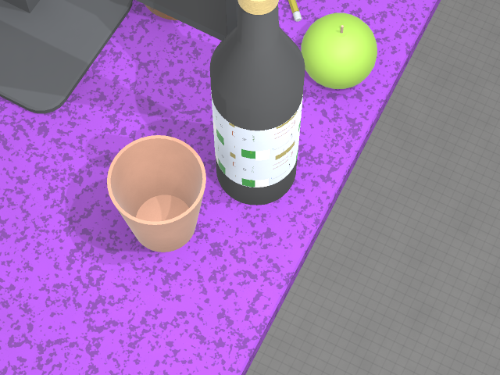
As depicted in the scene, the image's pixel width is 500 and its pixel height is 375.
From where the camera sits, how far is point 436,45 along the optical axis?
2198 mm

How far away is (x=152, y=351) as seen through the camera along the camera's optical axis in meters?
0.987

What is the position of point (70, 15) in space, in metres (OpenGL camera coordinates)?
(-0.180, 0.173, -1.122)

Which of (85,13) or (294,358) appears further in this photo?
(294,358)

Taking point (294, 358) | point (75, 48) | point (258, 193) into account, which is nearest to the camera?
point (258, 193)

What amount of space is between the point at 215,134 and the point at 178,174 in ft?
0.200

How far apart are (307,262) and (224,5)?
1.156m

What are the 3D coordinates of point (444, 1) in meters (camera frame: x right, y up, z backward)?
(0.389, 0.373, -2.242)

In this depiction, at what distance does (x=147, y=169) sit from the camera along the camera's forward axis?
1005 millimetres

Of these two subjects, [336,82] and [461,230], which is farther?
[461,230]

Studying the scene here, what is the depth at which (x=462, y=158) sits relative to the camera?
2.095 meters

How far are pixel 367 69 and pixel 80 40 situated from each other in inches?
11.23

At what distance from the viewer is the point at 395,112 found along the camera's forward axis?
213.6 centimetres

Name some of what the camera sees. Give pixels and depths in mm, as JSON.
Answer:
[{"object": "bottle", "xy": [256, 105], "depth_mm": 874}]

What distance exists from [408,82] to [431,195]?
0.793 feet

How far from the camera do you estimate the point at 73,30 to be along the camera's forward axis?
3.656 ft

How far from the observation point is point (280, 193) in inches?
40.88

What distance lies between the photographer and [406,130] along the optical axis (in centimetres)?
212.0
